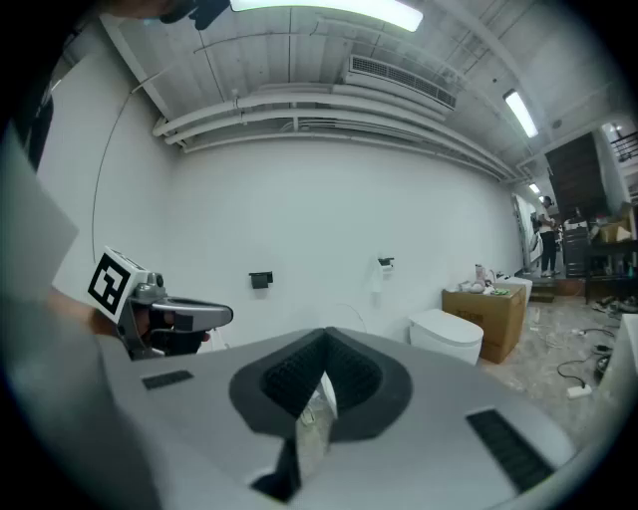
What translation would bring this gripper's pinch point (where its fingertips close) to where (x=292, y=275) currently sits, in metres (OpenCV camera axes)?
(-0.279, 0.144, 1.210)

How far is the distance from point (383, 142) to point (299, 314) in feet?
7.002

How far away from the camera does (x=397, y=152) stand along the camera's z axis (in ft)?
5.443

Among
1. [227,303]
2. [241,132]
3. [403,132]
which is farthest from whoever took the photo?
[403,132]

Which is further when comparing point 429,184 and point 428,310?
point 429,184

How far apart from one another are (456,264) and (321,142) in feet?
7.501

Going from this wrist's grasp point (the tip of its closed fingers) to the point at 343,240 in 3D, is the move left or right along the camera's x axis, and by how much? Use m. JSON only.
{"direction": "right", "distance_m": 0.185}

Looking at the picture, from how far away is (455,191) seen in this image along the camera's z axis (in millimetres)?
1780

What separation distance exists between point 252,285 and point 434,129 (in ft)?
8.901

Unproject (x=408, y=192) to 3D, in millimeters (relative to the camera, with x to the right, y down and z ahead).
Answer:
(1001, -729, 1607)

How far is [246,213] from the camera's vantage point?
4.265 feet

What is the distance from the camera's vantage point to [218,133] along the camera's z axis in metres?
1.295

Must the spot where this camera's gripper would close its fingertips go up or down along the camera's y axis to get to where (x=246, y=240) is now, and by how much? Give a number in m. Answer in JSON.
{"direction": "up", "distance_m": 0.170}

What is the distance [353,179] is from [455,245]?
1615 millimetres

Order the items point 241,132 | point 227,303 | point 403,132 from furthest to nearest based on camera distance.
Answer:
point 403,132 → point 241,132 → point 227,303

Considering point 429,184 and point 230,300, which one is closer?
point 230,300

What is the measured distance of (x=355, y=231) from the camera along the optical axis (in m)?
1.447

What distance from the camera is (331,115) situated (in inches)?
46.58

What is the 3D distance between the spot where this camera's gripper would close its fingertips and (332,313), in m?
1.270

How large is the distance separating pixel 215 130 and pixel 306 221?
167.8cm

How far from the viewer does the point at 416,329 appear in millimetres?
1206

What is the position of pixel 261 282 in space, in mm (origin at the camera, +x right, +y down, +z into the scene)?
(-518, 239, 1174)

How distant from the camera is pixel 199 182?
4.079 ft

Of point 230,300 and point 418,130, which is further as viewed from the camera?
point 418,130

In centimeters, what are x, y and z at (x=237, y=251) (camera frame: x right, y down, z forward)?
(-78.9, -1.7, 125.7)

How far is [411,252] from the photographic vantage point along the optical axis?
5.023ft

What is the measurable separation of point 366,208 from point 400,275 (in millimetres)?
784
